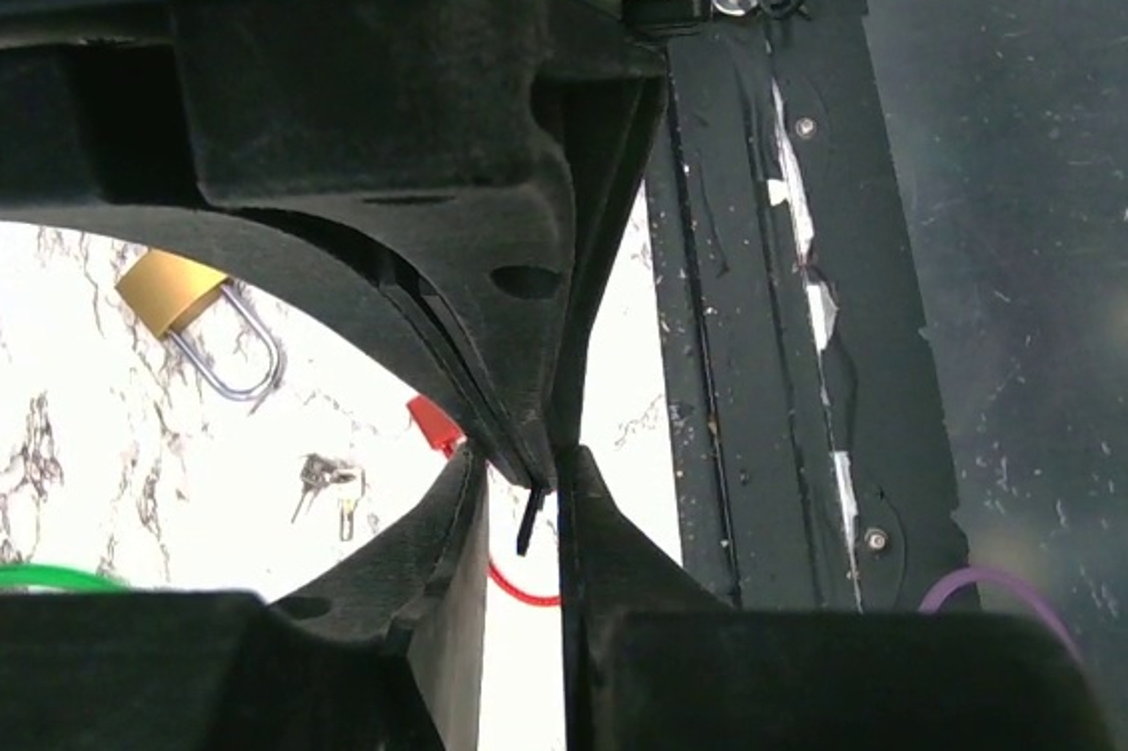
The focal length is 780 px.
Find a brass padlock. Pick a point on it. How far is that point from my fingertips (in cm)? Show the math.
Where the fingertips would meet: at (528, 464), depth ≈ 14.9 cm
Brass padlock: at (168, 290), depth ≈ 46.3 cm
Forward = object depth − fingertip depth = 46.3 − 14.9 = 31.4 cm
Right of the fingertips ≈ -22.8 cm
Down from the fingertips ≈ -6.3 cm
Distance = √(forward² + right² + down²) = √(31.4² + (-22.8)² + (-6.3)²) = 39.3 cm
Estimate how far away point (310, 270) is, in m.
0.085
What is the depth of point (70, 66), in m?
0.049
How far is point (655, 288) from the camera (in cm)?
46.0
